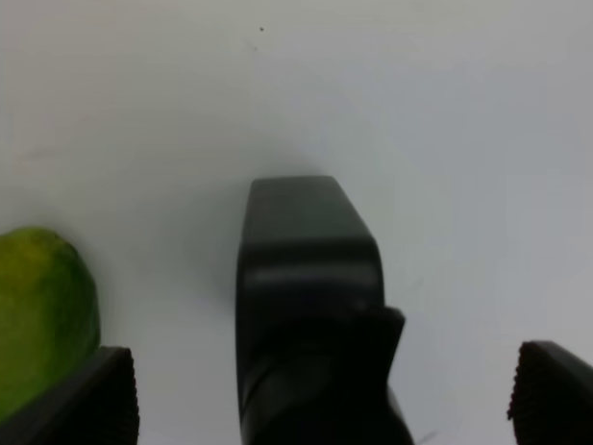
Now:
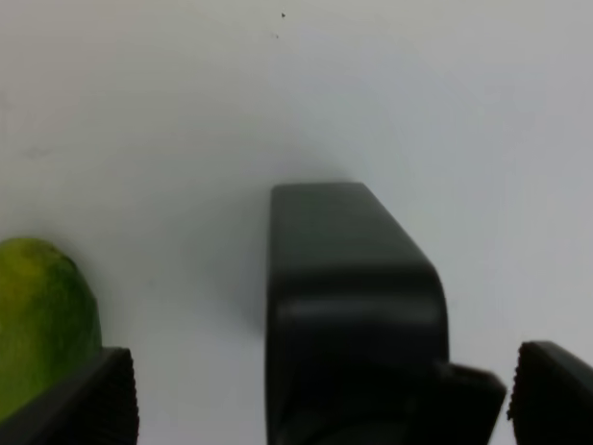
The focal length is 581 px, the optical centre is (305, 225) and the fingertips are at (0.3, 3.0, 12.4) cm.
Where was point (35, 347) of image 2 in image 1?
[42, 320]
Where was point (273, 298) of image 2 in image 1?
[241, 267]
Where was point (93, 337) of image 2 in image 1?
[93, 317]
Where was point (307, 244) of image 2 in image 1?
[272, 221]
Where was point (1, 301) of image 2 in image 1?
[12, 280]
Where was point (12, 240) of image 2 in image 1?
[20, 229]
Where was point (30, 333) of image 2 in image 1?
[37, 308]
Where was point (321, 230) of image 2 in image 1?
[287, 212]
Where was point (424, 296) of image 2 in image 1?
[365, 263]
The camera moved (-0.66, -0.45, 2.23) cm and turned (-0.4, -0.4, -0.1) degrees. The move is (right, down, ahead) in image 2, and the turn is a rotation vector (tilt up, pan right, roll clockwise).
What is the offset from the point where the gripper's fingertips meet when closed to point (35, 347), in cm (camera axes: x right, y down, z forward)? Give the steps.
Match in image 1: (42, 320)
Lens distortion: small
Corrected for the turn = (42, 320) rotated by (0.4, 0.4, 0.1) degrees = (47, 315)
Disparity in y = 315 − 347 = -32 px
Pixels from centre = 315 − 225 = 90 px
Depth = (focal length × move down − pixels from centre × move ahead) ÷ disparity = (581 × (-0.45) − 90 × 2.23) ÷ (-32) = (-261.45 − 200.7) ÷ (-32) = -462.15 ÷ (-32) = 14.4 cm
Right of the camera = (x − centre x) × depth ÷ focal length = (35 − 305) × 14.4 ÷ 581 = -6.7 cm
Down from the camera = (y − centre y) × depth ÷ focal length = (347 − 225) × 14.4 ÷ 581 = 3.0 cm
From the fingertips = (right, down, depth) − fingertips = (-6.7, 3.0, 14.4) − (0.3, 3.0, 12.4) = (-7.0, 0.0, 2.0) cm
Would the fingertips close on that exact spot? no
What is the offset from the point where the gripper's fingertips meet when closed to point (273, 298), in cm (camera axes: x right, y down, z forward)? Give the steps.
Match in image 1: (241, 267)
Lens distortion: small
Corrected for the turn = (241, 267) rotated by (0.4, 0.4, 0.1) degrees = (245, 263)
Disparity in y = 263 − 298 = -35 px
Pixels from centre = 263 − 225 = 38 px
Depth = (focal length × move down − pixels from centre × move ahead) ÷ disparity = (581 × (-0.45) − 38 × 2.23) ÷ (-35) = (-261.45 − 84.74) ÷ (-35) = -346.19 ÷ (-35) = 9.9 cm
Right of the camera = (x − centre x) × depth ÷ focal length = (273 − 305) × 9.9 ÷ 581 = -0.5 cm
Down from the camera = (y − centre y) × depth ÷ focal length = (298 − 225) × 9.9 ÷ 581 = 1.2 cm
From the fingertips = (right, down, depth) − fingertips = (-0.5, 1.2, 9.9) − (0.3, 3.0, 12.4) = (-0.8, -1.8, -2.5) cm
Would the fingertips close on that exact spot? no
